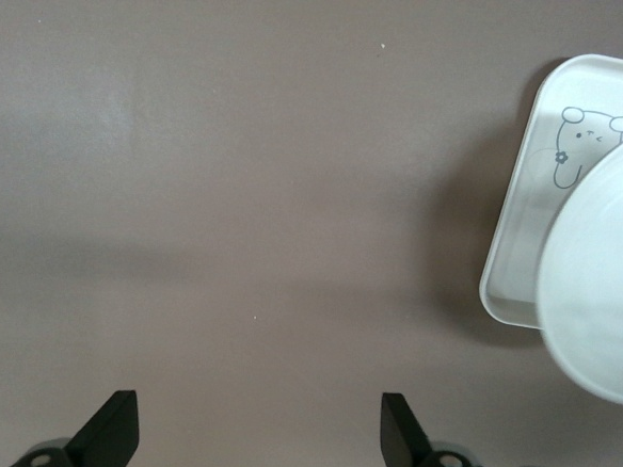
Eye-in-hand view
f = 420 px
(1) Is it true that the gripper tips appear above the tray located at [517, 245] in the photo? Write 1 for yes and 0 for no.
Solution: 0
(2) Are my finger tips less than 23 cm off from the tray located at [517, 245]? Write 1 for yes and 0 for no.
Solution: 0
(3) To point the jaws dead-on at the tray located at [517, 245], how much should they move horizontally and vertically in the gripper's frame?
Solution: 21.1 cm to the right and 5.8 cm up
